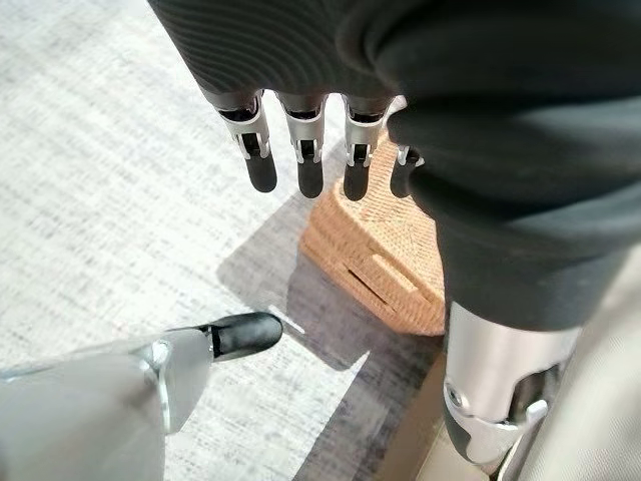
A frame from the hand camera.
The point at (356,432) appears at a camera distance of 55 cm.
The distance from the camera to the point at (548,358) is 6 cm.
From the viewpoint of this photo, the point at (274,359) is 53 cm away.
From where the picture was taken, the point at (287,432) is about 52 cm away.
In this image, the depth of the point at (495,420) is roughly 7 cm.
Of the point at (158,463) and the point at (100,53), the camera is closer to the point at (158,463).
